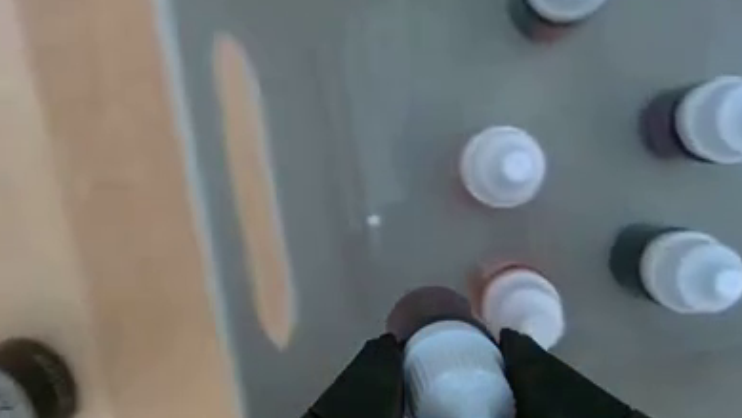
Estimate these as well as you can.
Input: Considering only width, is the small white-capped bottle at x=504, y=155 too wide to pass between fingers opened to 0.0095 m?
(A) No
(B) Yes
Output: (B) Yes
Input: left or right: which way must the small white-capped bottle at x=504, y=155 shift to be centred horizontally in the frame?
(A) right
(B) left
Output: (B) left
